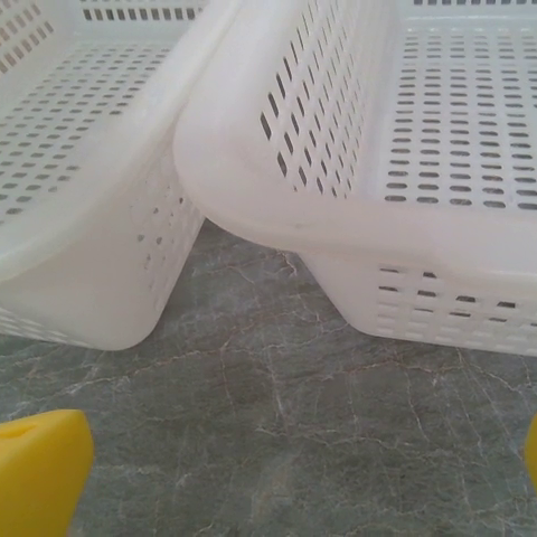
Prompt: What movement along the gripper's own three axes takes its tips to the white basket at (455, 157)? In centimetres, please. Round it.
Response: right 8 centimetres, up 2 centimetres and forward 17 centimetres

